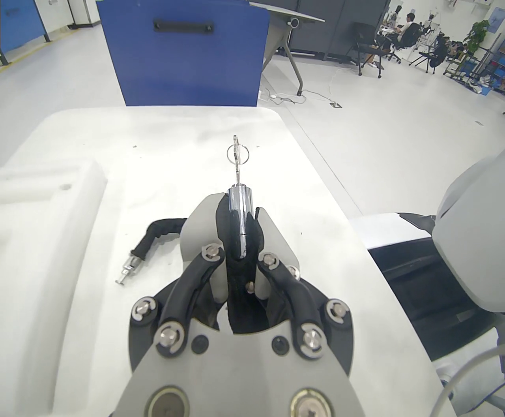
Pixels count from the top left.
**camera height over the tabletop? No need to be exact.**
23 centimetres

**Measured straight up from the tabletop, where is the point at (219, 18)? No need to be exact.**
19 centimetres

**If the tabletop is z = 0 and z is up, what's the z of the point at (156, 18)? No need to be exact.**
18 centimetres

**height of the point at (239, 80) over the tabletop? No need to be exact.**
6 centimetres

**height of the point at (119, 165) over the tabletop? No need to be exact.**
0 centimetres

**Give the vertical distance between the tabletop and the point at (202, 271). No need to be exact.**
14 centimetres

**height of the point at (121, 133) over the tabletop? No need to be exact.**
0 centimetres

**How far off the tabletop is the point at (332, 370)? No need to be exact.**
16 centimetres

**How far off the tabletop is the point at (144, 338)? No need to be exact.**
15 centimetres

